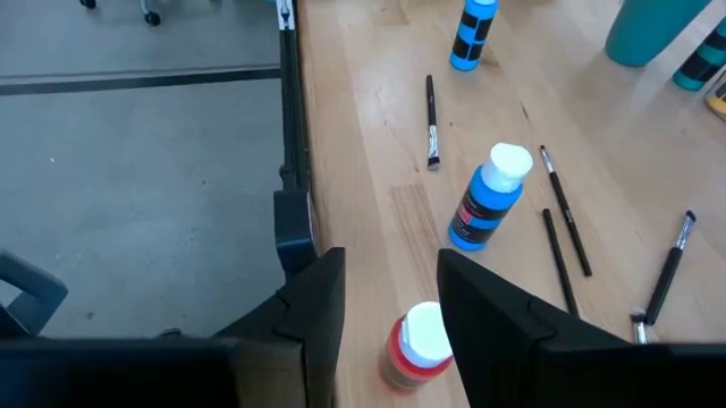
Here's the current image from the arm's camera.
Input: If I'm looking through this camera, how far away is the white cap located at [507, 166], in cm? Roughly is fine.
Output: Roughly 23 centimeters from the viewpoint.
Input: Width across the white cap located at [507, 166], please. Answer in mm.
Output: I'd say 24 millimeters.
